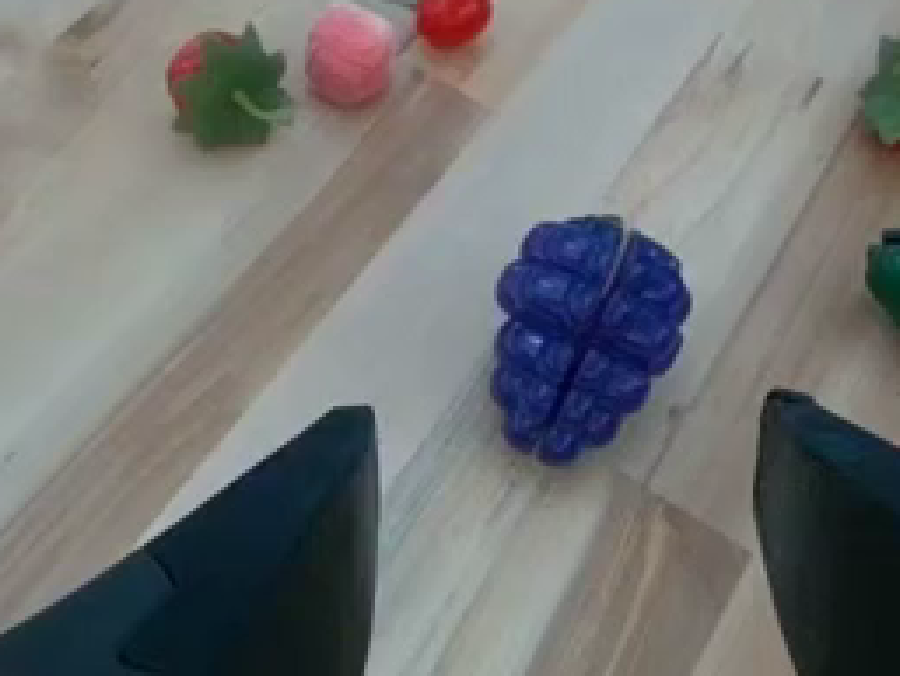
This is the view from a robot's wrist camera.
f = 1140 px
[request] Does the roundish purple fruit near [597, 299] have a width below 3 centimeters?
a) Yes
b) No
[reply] b
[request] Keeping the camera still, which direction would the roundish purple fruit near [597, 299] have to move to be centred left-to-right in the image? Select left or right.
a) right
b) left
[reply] b
